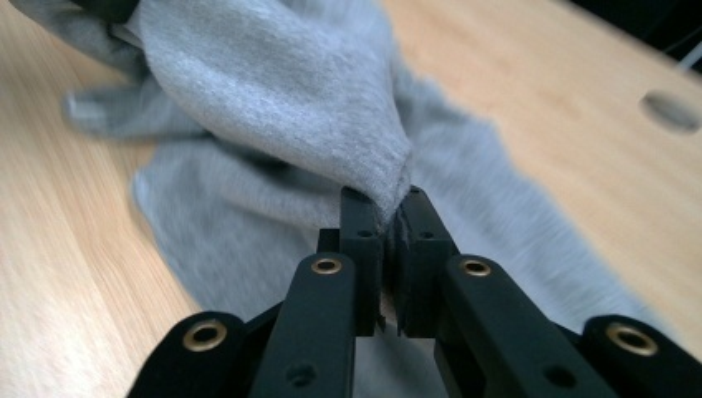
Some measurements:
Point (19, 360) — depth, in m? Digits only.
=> 0.138
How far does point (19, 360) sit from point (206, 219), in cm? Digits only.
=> 8.6
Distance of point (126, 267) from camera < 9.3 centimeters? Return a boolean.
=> False
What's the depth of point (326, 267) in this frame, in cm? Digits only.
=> 7.4
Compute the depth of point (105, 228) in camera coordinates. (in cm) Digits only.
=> 17.4
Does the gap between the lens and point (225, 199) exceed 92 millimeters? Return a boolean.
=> True
